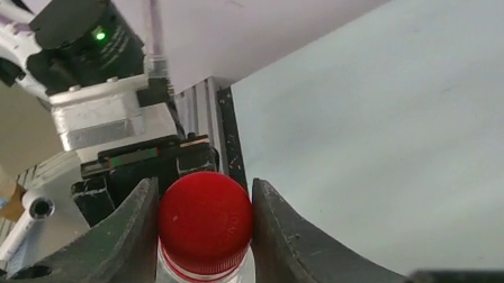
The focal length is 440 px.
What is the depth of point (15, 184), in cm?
92.4
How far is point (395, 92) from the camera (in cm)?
63.5
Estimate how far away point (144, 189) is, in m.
0.128
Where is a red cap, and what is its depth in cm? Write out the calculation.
Location: (205, 208)
Edges: (205, 172), (205, 274)
Apparent span = 274 − 172 = 102 px
True span ≈ 3.2 cm
Distance from the camera = focal length × true span / apparent span = 440 × 3.2 / 102 = 13.8 cm
